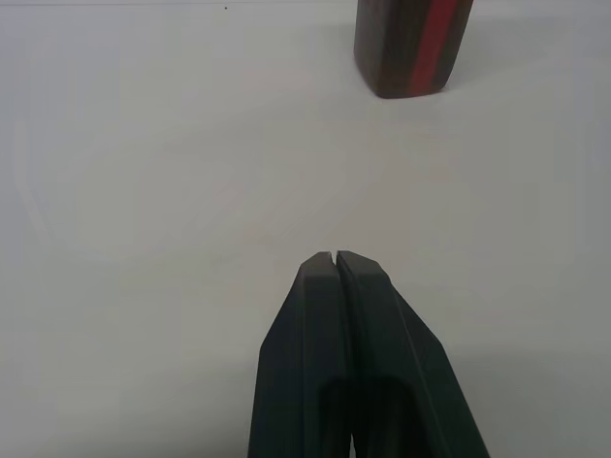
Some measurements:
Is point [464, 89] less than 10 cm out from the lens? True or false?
false
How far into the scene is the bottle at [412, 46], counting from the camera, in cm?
17.3
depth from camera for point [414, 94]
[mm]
195
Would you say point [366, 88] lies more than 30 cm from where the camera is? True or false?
false
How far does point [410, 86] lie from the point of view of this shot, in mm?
191
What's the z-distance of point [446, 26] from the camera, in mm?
167
